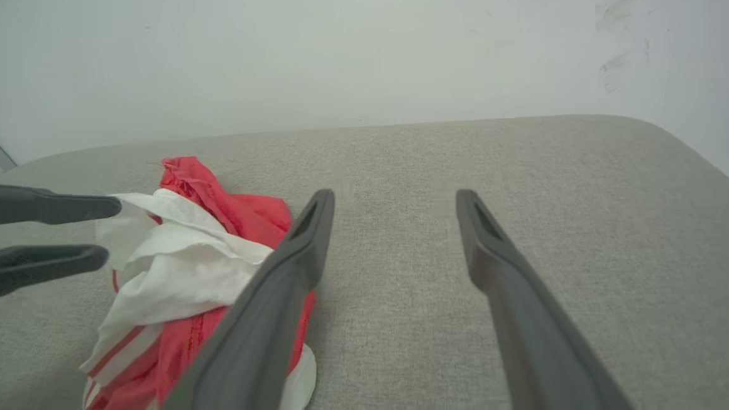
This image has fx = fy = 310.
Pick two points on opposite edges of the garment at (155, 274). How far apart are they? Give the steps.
Actual size: about 13.9 cm
Edges: (85, 371), (221, 186)
Size in the image = sqrt((221 - 85)^2 + (371 - 186)^2) = 230 px
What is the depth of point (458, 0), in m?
0.49
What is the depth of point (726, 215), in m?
0.26
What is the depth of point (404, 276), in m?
0.23
